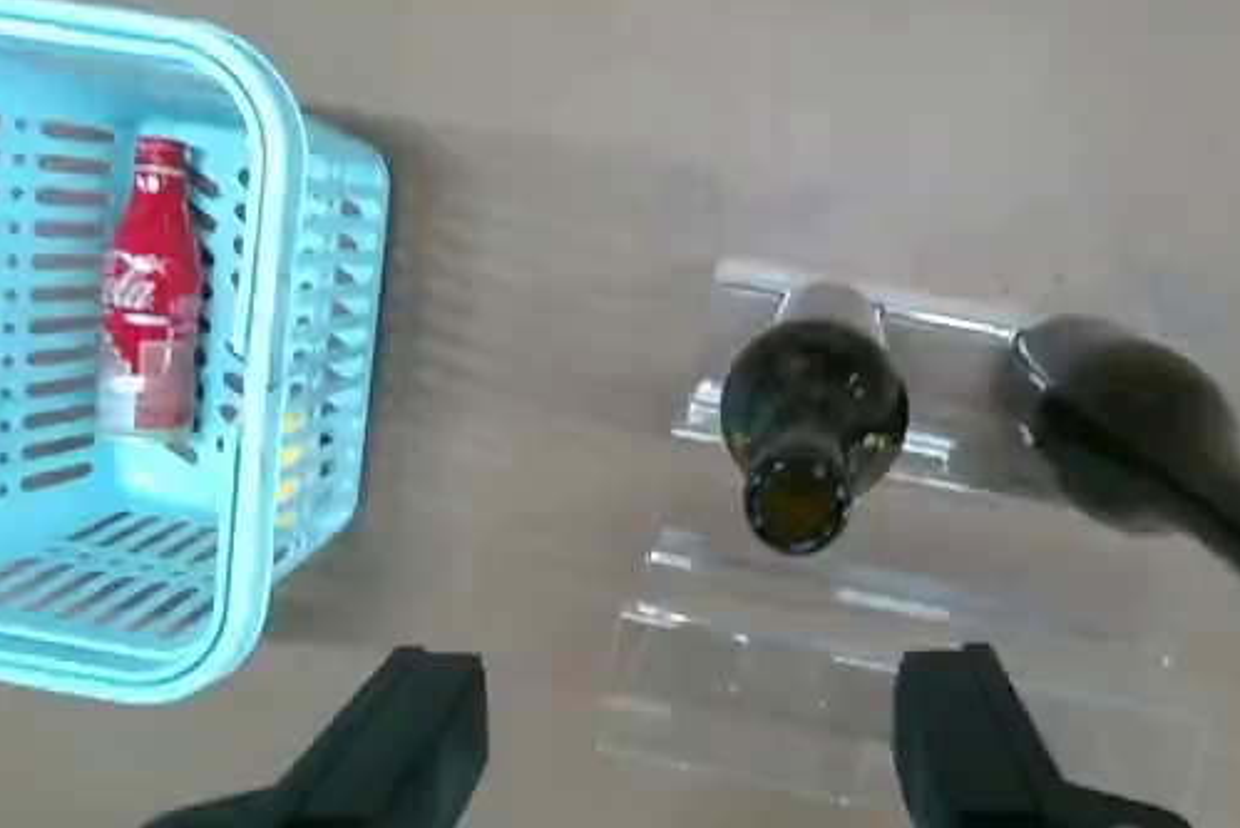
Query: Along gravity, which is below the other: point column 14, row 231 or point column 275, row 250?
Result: point column 14, row 231
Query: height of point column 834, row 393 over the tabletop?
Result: roughly 259 millimetres
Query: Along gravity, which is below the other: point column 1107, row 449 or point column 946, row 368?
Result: point column 946, row 368
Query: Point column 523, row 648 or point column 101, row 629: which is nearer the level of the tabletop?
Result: point column 523, row 648
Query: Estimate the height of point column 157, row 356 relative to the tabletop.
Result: roughly 43 millimetres
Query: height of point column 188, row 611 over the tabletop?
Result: roughly 120 millimetres
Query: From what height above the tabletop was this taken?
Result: roughly 588 millimetres
